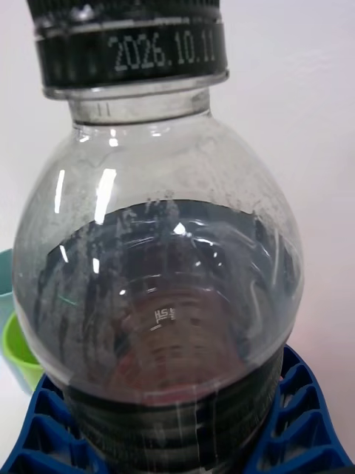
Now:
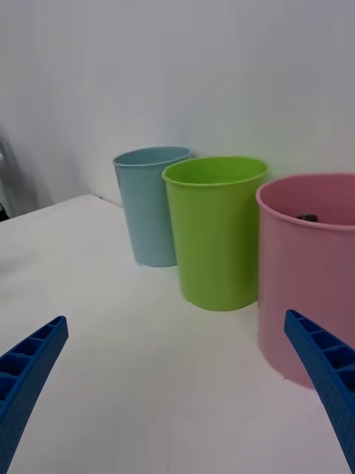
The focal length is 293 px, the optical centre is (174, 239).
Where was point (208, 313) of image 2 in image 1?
out of view
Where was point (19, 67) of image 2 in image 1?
out of view
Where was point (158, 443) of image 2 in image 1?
out of view
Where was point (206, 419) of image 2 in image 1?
out of view
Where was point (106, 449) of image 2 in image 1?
out of view
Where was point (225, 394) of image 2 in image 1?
out of view
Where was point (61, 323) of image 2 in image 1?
on the gripper
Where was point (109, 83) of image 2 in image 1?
out of view
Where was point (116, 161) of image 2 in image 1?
out of view
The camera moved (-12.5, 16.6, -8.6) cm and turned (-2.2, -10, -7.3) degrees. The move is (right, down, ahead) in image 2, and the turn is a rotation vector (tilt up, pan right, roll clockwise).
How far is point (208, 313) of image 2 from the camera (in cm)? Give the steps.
In image 1: out of view, so can't triangulate
Estimated depth ≈ 48.3 cm
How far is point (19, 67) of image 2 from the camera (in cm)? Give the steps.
In image 1: out of view, so can't triangulate
Estimated depth ≈ 117.0 cm
